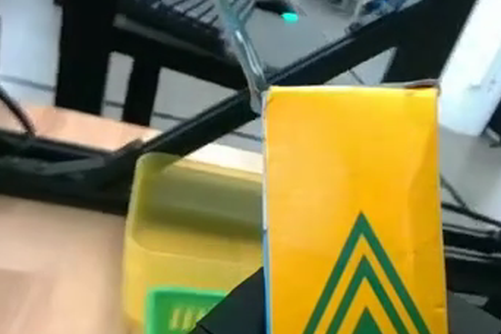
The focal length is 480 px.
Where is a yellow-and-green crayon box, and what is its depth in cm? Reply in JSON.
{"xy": [353, 232], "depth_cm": 7.0}
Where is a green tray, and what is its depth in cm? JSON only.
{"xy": [177, 305], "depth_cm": 26.8}
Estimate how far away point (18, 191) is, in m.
0.371
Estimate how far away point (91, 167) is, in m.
0.377
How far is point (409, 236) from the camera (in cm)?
7.0
